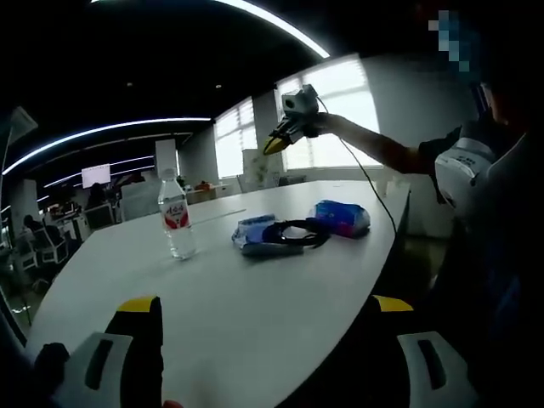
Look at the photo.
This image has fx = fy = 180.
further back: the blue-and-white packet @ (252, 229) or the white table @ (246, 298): the blue-and-white packet
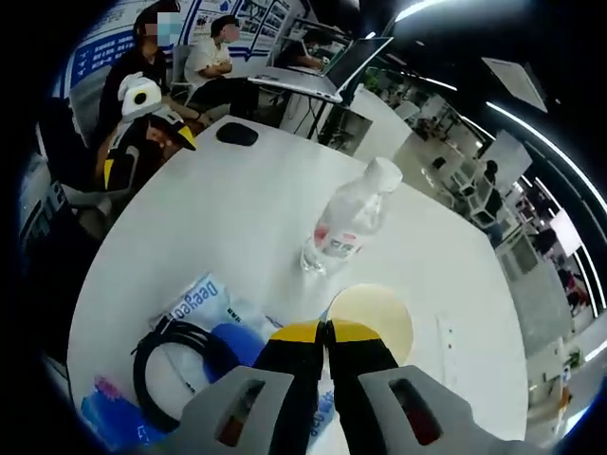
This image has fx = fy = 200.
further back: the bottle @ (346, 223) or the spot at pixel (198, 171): the spot at pixel (198, 171)
